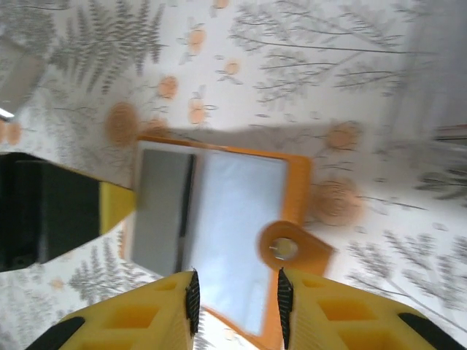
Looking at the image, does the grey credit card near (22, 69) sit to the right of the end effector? no
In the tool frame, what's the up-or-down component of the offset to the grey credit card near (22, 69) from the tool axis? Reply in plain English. Estimate: 5.9 centimeters up.
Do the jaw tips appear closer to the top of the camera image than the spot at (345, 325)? Yes.
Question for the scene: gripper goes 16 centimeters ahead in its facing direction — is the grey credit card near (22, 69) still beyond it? no
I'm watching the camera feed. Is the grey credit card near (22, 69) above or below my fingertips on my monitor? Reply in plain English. In the photo, the grey credit card near (22, 69) is above the fingertips.
